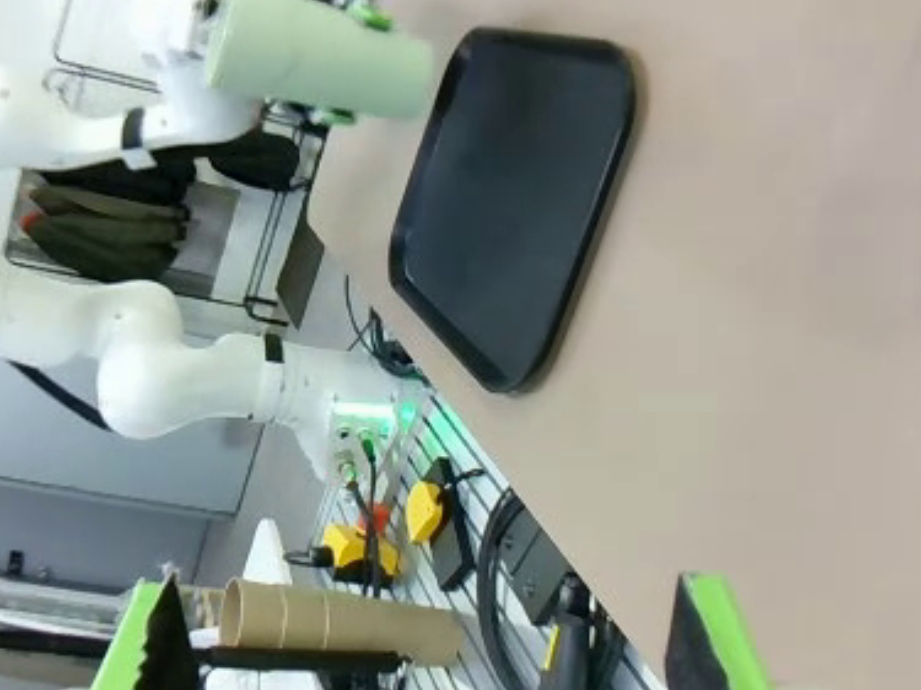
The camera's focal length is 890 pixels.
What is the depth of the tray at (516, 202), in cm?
70.5
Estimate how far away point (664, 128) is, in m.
0.525
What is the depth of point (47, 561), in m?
5.222
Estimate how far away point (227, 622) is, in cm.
85.0
